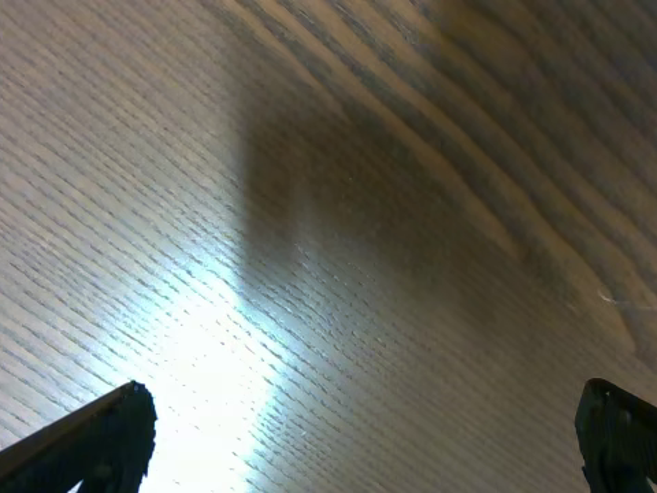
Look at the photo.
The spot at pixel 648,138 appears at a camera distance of 15.0 cm.
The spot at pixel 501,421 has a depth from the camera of 16.8 cm.
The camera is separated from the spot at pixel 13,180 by 15.2 cm.
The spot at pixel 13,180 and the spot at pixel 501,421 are 19.5 cm apart.
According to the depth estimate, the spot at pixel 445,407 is 16.7 cm from the camera.
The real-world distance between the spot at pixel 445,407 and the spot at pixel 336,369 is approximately 4.5 cm.
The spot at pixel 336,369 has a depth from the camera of 16.4 cm.
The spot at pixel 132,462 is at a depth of 9.2 cm.
